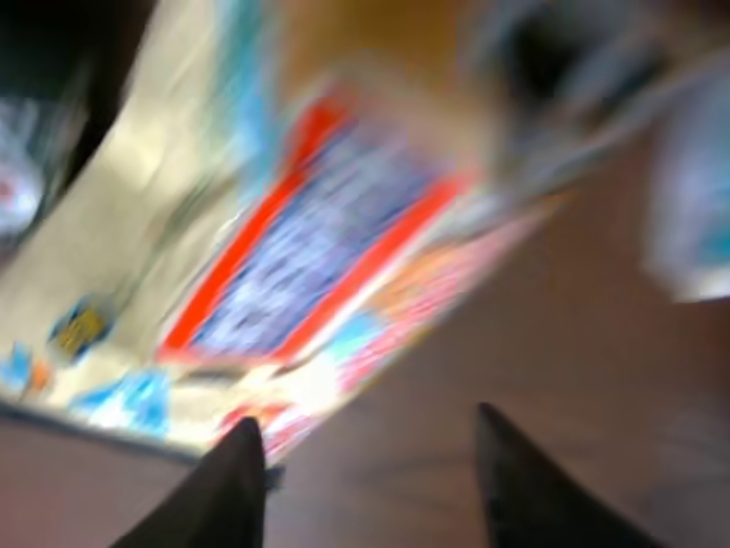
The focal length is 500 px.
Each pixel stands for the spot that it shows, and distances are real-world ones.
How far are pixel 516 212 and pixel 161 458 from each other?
19.3 cm

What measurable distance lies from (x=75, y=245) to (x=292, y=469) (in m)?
0.145

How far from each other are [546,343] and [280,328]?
0.370ft

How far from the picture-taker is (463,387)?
0.207 metres

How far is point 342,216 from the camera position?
120mm

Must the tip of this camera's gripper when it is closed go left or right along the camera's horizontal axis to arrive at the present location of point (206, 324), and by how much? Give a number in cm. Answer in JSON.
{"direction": "left", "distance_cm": 4.1}

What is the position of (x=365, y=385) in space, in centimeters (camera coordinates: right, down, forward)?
(0.0, 4.6, 20.5)

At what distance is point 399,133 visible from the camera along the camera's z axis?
4.36 inches

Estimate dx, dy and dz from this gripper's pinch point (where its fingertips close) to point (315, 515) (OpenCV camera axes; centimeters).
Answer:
(-2.3, 8.8, 15.4)

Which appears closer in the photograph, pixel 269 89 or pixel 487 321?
pixel 269 89

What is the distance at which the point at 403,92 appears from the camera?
0.351ft

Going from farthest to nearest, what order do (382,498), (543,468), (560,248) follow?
(382,498) > (560,248) > (543,468)

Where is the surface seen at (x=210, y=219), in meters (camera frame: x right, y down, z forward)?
(-0.038, -0.013, 0.121)

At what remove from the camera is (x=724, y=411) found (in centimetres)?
21.9

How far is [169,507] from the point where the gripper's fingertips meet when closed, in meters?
0.039

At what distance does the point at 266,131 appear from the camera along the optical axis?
110mm

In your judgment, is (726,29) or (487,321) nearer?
(726,29)

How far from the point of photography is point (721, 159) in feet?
0.444

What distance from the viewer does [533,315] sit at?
189mm

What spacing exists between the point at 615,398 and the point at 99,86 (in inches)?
8.91

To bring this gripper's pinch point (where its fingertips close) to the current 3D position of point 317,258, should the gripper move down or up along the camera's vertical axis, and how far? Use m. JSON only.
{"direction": "up", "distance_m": 0.039}

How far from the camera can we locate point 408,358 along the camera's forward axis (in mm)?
198

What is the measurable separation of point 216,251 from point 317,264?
0.083 feet

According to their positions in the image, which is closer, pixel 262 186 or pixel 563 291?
pixel 262 186

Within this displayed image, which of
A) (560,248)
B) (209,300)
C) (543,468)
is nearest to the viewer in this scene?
(543,468)

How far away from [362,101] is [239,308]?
0.062 metres

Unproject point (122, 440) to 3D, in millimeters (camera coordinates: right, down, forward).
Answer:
(-109, 75, 218)
